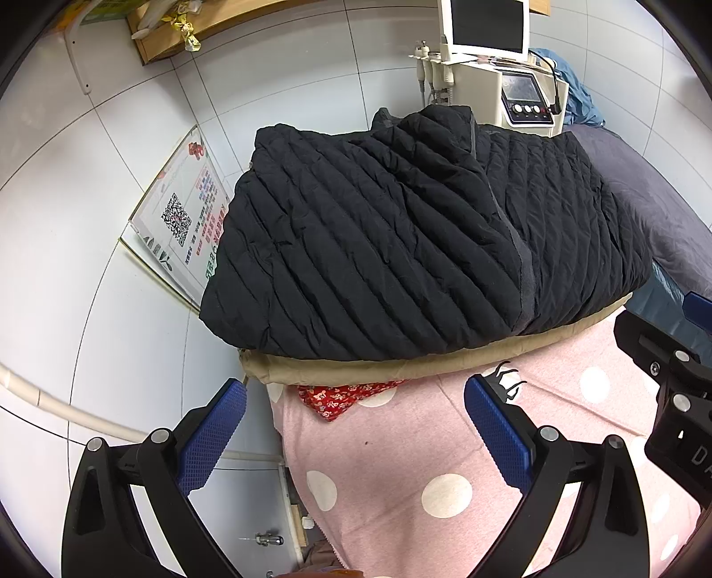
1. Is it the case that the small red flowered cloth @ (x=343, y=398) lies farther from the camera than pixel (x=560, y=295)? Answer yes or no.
Yes
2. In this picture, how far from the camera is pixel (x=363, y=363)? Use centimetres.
25.4
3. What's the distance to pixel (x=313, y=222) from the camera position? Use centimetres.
21.0
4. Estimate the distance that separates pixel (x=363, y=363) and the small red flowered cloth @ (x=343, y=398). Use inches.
3.4
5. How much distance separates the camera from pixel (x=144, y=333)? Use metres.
0.444
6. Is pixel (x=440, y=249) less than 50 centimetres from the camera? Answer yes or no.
Yes
